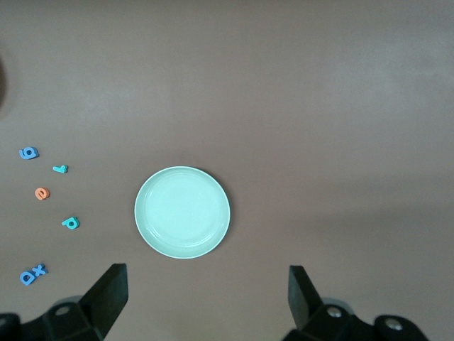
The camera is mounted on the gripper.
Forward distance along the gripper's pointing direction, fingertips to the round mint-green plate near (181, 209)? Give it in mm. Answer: Still 417 mm.
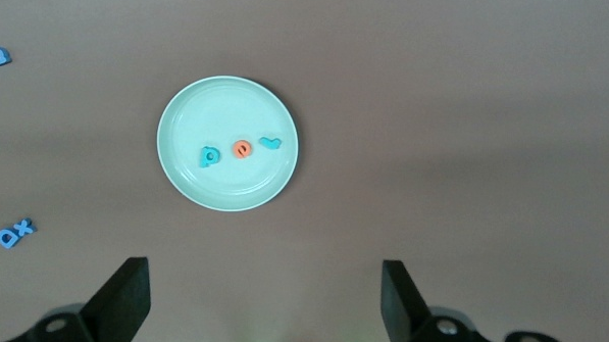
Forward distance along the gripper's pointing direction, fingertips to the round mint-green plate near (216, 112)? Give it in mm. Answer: Still 404 mm.
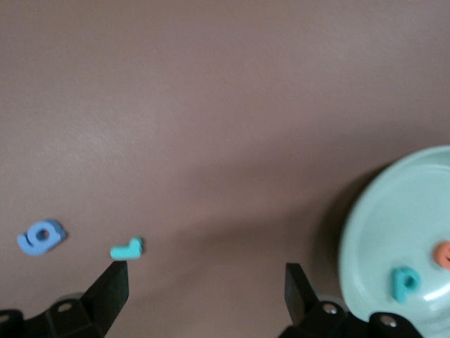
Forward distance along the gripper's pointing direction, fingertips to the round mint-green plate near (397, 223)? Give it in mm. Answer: Still 89 mm.
